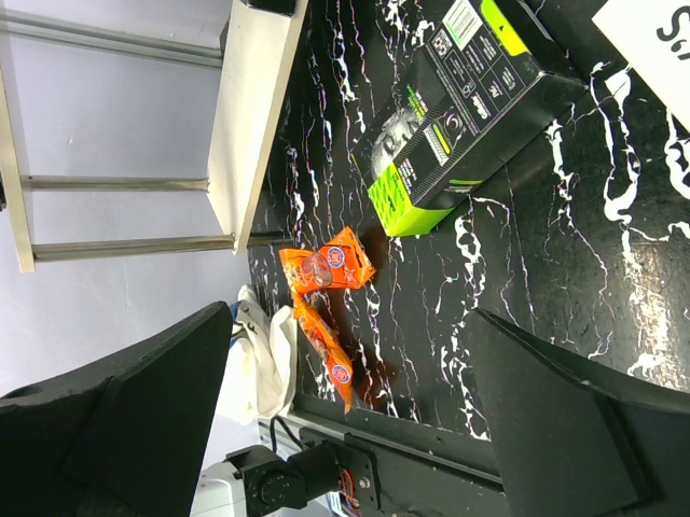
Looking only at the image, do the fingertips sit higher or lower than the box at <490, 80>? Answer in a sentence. In the image, the fingertips appear lower than the box at <490, 80>.
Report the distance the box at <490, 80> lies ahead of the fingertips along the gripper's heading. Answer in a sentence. The fingertips would draw even with the box at <490, 80> after a forward move of 19.0 cm.
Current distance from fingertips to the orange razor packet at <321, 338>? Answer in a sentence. The orange razor packet at <321, 338> is located 42.5 cm from the end effector's fingertips.
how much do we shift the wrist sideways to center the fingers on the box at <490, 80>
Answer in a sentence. The lateral offset of the box at <490, 80> from the gripper fingertips is 9.6 cm right.
